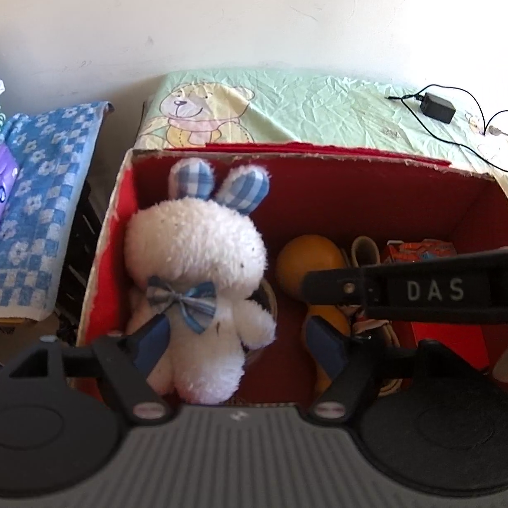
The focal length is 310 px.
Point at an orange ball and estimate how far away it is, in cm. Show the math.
Location: (306, 253)
Edge pixels: (278, 283), (332, 242)
Span in pixels = √((332 − 278)² + (283 − 242)²) = 68 px
True span ≈ 5.5 cm
Depth = focal length × true span ÷ span in pixels = 310 × 5.5 ÷ 68 = 25.1 cm
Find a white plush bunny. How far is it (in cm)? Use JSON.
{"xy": [193, 249], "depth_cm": 15.2}
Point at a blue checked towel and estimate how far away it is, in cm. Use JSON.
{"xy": [10, 277], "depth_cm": 28.6}
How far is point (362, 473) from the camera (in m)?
0.040
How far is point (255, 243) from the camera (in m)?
0.174
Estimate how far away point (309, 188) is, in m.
0.213
